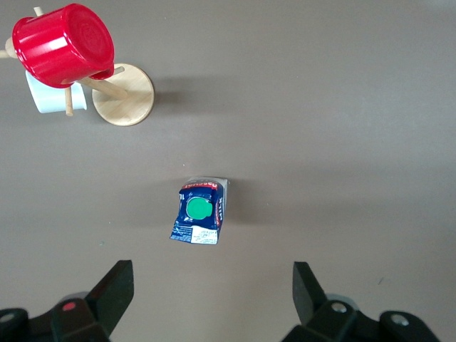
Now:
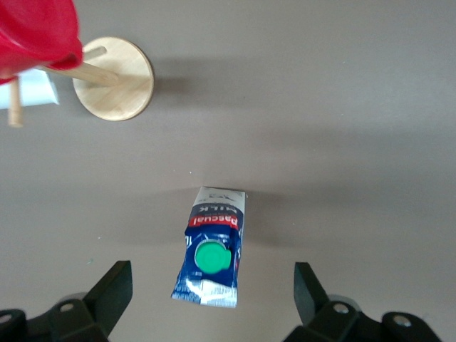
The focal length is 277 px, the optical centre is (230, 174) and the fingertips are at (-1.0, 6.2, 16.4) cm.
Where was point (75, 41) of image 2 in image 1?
[112, 60]
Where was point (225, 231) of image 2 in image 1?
[208, 191]
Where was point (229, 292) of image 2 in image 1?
[211, 233]
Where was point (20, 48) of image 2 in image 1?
[86, 63]
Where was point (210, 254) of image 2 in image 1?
[197, 206]
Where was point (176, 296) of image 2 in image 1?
[173, 237]
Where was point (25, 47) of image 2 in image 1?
[88, 61]
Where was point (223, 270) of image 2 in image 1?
[207, 217]
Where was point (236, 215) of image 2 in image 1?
[216, 184]
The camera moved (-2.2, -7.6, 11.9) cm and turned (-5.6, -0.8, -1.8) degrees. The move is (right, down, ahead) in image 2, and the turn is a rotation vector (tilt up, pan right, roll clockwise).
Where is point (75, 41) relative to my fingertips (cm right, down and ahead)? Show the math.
In image 1: (112, 60)
Lens distortion: small
Corrected for the turn = (112, 60) rotated by (5.6, 0.8, 1.8) degrees = (115, 24)
Disparity in x = 115 - 75 = 40 px
Pixels from centre = 115 - 230 = -115 px
Depth = (focal length * move right - pixels from centre * move ahead) / disparity = (277 * (-2.2) - (-115) * 11.9) / 40 = (-609.4 - (-1368.5)) / 40 = 759.1 / 40 = 19.0 cm
Right of the camera ~ -10.8 cm
Down from the camera ~ -9.2 cm
Offset = (right, down, depth) - fingertips = (-10.8, -9.2, 19.0) - (-1.0, 6.2, 16.4) = (-9.8, -15.4, 2.6) cm
If I closed now, would that point be between the fingertips? no
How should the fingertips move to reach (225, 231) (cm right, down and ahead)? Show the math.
In image 1: (208, 191)
Lens distortion: small
Corrected for the turn = (208, 191) rotated by (5.6, 0.8, 1.8) degrees = (212, 163)
Disparity in y = 163 - 231 = -68 px
Pixels from centre = 163 - 174 = -11 px
Depth = (focal length * move down - pixels from centre * move ahead) / disparity = (277 * (-7.6) - (-11) * 11.9) / (-68) = (-2105.2 - (-130.9)) / (-68) = -1974.3 / (-68) = 29.0 cm
Right of the camera = (x - centre x) * depth / focal length = (225 - 230) * 29.0 / 277 = -0.5 cm
Down from the camera = (y - centre y) * depth / focal length = (231 - 174) * 29.0 / 277 = 6.0 cm
Offset = (right, down, depth) - fingertips = (-0.5, 6.0, 29.0) - (-1.0, 6.2, 16.4) = (0.5, -0.2, 12.6) cm
If I closed now, would that point be between the fingertips? no
